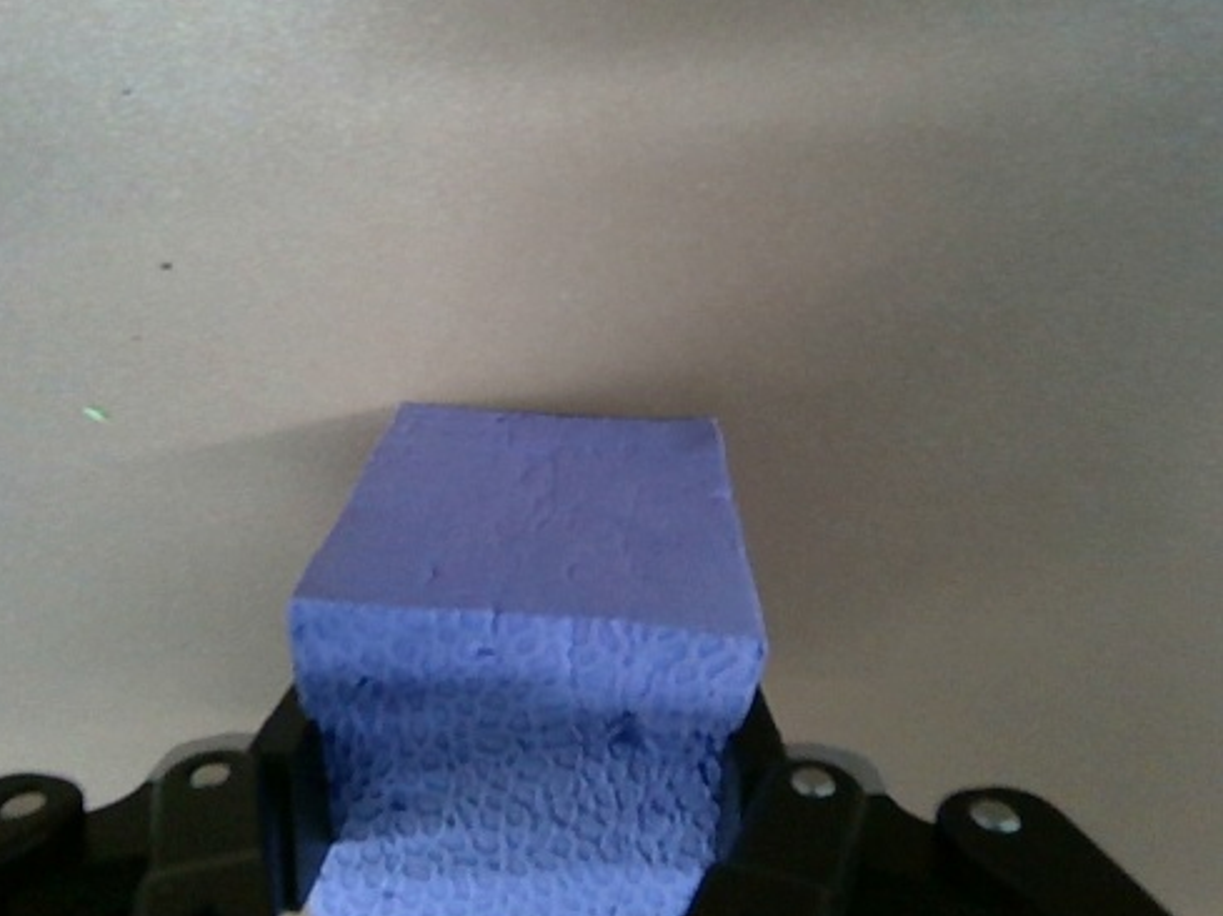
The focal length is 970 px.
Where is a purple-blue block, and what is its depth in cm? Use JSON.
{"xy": [526, 619], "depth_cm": 12.0}
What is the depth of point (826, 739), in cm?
20.2
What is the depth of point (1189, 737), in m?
0.200
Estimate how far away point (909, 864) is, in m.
0.106
